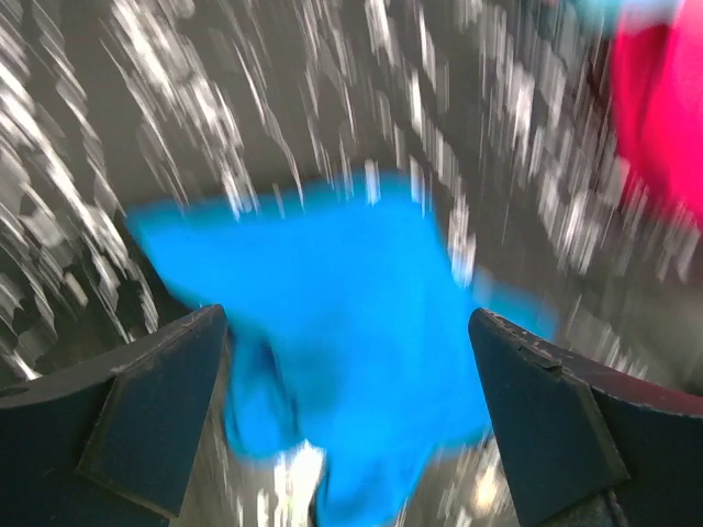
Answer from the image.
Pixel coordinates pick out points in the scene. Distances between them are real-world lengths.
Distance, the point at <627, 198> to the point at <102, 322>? approx. 498mm
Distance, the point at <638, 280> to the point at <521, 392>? approx. 401mm
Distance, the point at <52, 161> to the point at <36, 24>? approx. 111mm
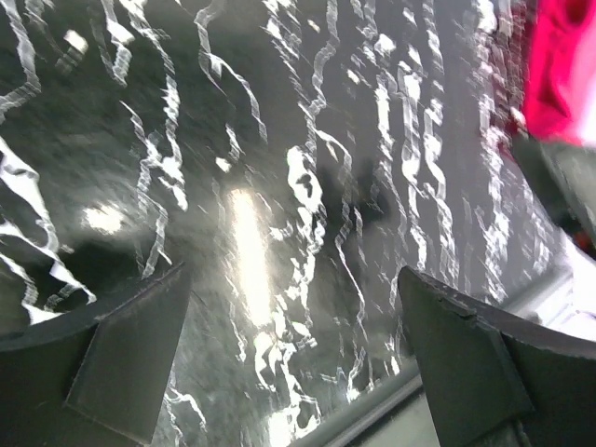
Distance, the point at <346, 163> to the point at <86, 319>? approx. 225mm
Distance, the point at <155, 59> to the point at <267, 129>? approx. 75mm
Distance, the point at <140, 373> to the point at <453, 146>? approx. 369mm
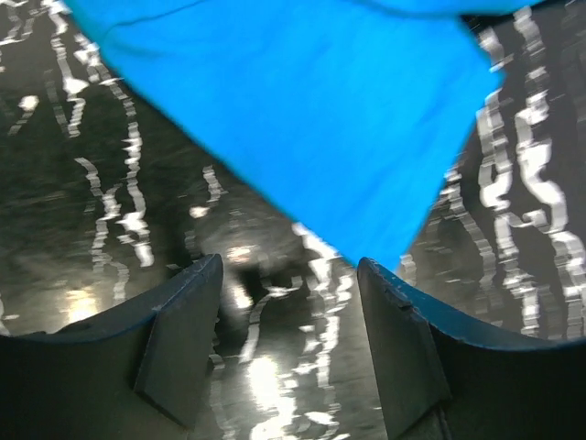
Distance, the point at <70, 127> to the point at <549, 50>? approx. 316mm
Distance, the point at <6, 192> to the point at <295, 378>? approx. 161mm
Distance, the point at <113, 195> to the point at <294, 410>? approx. 141mm
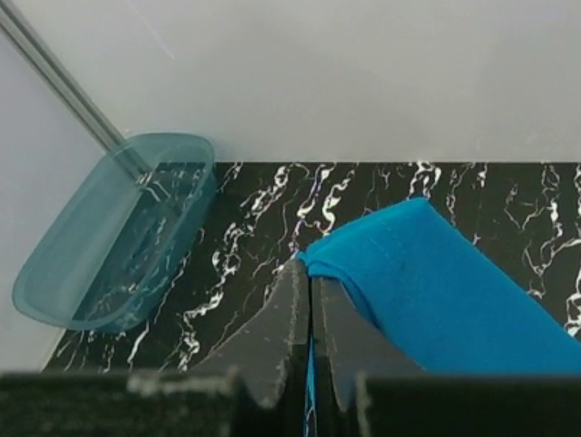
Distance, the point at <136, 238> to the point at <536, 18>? approx. 687mm
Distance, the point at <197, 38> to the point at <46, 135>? approx. 325mm
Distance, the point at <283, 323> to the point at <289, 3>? approx. 625mm
